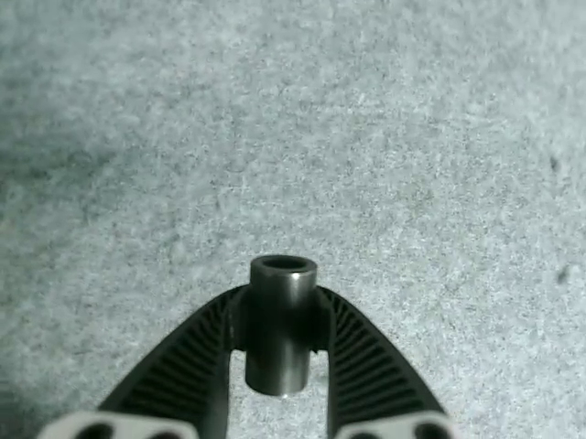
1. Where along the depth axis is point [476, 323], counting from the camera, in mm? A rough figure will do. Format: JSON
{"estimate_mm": 283}
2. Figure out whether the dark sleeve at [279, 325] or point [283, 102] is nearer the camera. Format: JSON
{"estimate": "dark sleeve at [279, 325]"}
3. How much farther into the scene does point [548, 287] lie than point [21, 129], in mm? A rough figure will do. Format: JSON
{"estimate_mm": 87}
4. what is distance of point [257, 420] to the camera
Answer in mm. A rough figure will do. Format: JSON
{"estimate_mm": 244}
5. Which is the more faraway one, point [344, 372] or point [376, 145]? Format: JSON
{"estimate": "point [376, 145]"}
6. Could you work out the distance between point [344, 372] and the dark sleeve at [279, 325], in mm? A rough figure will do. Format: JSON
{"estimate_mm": 30}
